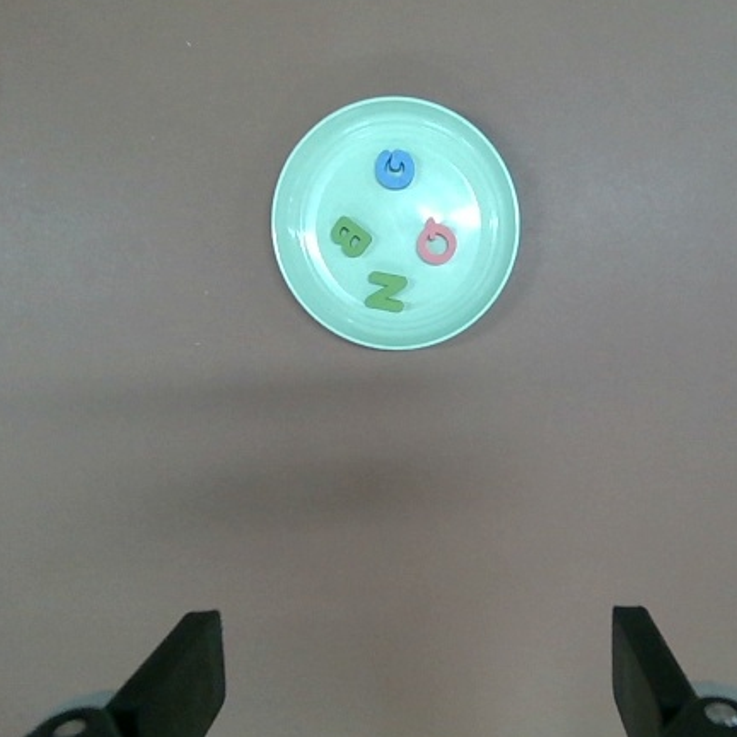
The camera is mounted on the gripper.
The gap from the gripper tips to the mint green plate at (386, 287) is around 16.3 inches.
